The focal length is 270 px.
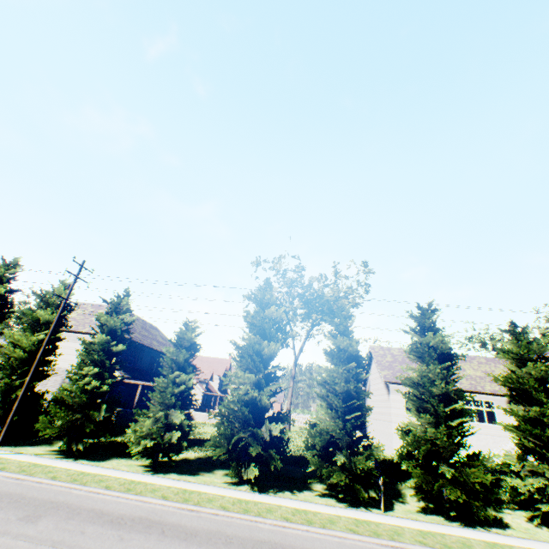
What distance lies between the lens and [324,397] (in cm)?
1736

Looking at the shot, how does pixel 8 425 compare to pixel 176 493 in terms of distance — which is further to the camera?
pixel 8 425

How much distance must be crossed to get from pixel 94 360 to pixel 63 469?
6.25 m

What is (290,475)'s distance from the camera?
18094 millimetres

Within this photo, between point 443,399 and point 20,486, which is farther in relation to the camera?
point 443,399

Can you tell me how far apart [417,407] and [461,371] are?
14702mm

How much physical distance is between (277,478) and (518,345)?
690 inches

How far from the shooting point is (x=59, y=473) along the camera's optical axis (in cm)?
1321

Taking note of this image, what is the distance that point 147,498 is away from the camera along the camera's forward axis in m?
11.6

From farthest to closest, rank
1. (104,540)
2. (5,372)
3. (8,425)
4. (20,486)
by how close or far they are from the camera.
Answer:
(5,372) > (8,425) > (20,486) > (104,540)

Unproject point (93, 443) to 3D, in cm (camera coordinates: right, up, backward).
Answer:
(-1255, -1177, -1908)

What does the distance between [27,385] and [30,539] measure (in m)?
11.5

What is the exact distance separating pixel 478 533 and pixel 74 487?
59.6ft

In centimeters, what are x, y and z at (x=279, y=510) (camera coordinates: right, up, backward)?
(21, -1040, -1208)

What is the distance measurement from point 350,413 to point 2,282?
28.2m

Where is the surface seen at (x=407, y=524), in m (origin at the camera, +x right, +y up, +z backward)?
(6.05, -11.34, -12.45)

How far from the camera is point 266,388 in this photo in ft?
55.6

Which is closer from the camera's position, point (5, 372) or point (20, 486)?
point (20, 486)

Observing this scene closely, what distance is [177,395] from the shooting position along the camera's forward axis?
17.8 metres

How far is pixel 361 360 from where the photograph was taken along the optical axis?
56.7 feet

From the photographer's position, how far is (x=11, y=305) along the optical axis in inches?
880

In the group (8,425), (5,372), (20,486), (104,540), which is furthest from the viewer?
(5,372)

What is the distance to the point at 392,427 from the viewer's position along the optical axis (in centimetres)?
2445
